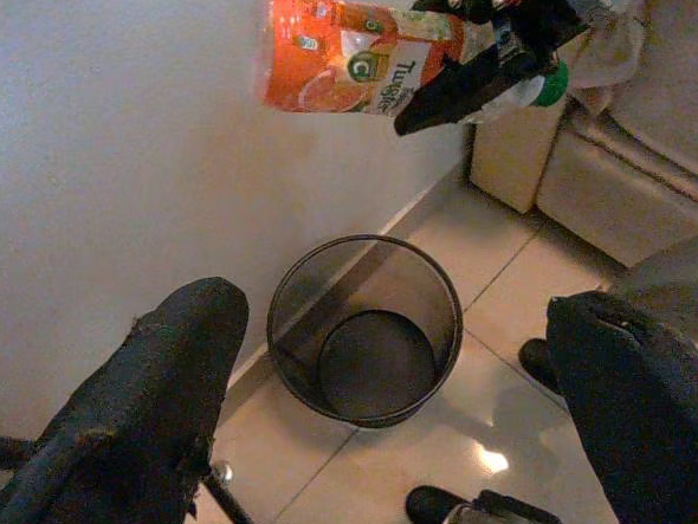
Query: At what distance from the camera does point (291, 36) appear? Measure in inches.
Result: 8.5 in
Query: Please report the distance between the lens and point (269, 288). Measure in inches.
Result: 26.6 in
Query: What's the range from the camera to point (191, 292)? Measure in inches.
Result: 3.5 in
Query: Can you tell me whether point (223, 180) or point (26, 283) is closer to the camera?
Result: point (26, 283)
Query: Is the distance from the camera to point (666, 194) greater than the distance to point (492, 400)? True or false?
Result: false
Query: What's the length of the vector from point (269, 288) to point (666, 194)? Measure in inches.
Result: 22.5 in
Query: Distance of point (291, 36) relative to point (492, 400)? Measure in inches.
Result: 27.5 in
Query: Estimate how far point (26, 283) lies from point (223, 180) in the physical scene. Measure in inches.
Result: 7.3 in
